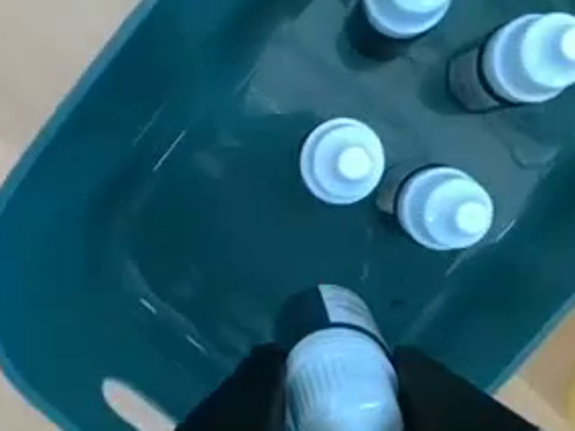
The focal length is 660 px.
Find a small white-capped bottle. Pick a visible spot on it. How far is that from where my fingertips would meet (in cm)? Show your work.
Where the fingertips would meet: pixel (342, 377), depth ≈ 10.9 cm
Small white-capped bottle: pixel (437, 204), depth ≈ 13.0 cm
Forward = object depth - fingertip depth = 13.0 - 10.9 = 2.1 cm
Right of the fingertips ≈ 2.1 cm
Down from the fingertips ≈ -3.0 cm
Total distance = √(forward² + right² + down²) = √(2.1² + 2.1² + (-3.0)²) = 4.2 cm
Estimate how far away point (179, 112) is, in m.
0.164
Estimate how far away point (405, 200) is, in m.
0.142
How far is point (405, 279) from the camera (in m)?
0.175
